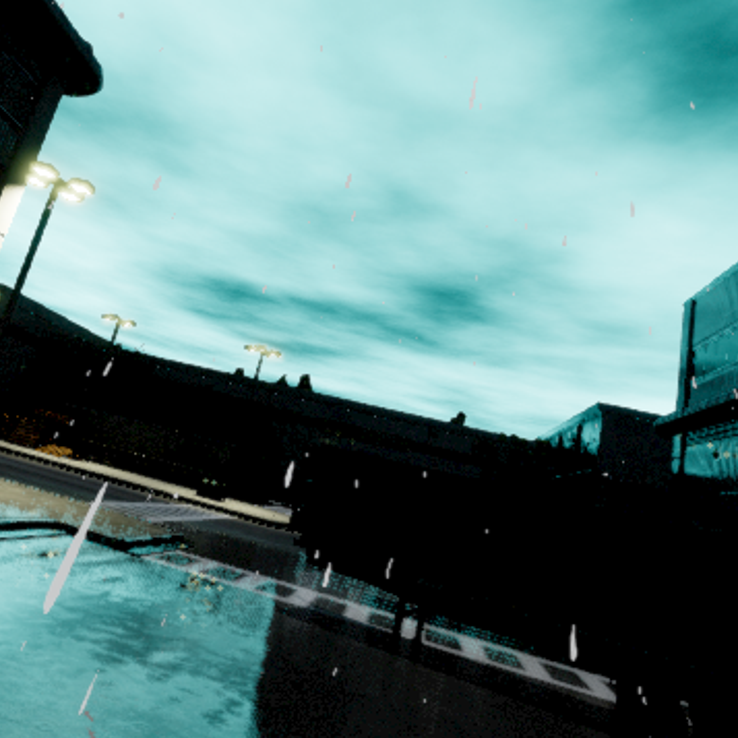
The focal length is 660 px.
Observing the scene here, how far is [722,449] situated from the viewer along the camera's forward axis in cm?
2835

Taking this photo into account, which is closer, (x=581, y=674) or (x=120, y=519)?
(x=581, y=674)

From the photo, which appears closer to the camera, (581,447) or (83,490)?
(83,490)

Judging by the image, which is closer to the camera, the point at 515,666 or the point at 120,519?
the point at 515,666

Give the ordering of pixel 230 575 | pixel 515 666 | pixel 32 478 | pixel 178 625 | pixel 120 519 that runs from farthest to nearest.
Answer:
pixel 32 478 → pixel 120 519 → pixel 230 575 → pixel 515 666 → pixel 178 625

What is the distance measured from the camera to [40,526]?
16.2 metres

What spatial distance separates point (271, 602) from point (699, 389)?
23.3m

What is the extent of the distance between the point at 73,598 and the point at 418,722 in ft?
19.0

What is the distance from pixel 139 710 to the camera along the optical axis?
764 cm

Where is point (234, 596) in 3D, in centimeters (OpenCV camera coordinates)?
(-310, 492, 1536)

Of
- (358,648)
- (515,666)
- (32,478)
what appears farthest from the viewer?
(32,478)

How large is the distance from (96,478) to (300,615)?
86.6ft

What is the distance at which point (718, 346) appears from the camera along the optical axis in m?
30.4

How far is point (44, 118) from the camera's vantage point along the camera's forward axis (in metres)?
19.9

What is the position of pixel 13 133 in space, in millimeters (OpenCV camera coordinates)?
(-11295, -7441, 18946)

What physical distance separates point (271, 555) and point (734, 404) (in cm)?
1702

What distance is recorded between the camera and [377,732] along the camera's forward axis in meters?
9.29

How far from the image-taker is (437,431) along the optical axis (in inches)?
2595

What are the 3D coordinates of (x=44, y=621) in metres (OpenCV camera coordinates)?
(-4.71, 3.55, 9.64)

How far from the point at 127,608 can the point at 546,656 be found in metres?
12.0

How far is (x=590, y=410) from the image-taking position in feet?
223

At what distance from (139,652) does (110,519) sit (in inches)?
449

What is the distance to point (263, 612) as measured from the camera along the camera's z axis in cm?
1451
